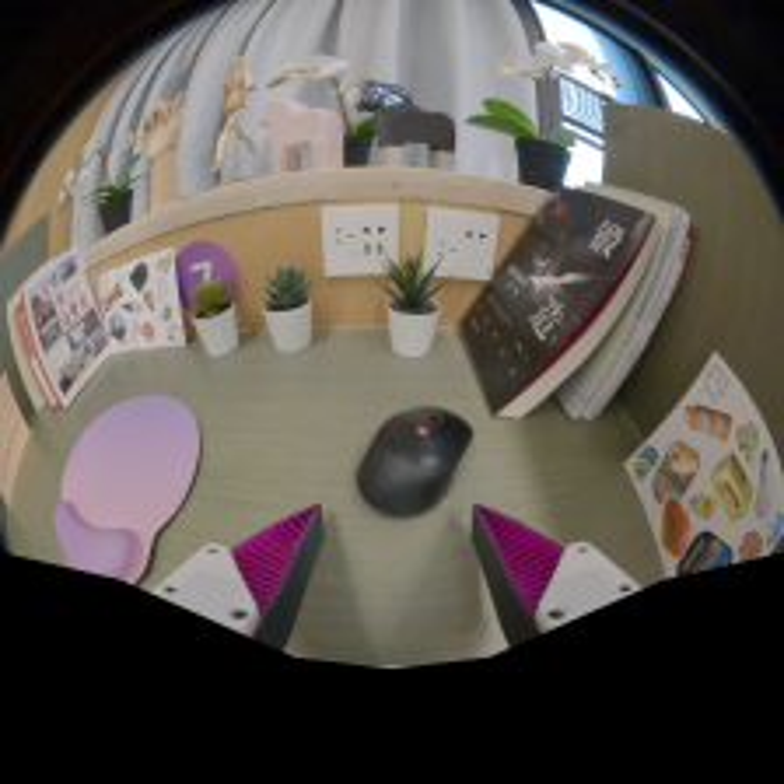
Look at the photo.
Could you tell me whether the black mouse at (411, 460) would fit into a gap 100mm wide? Yes.
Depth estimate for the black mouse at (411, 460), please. The black mouse at (411, 460) sits about 199mm away.
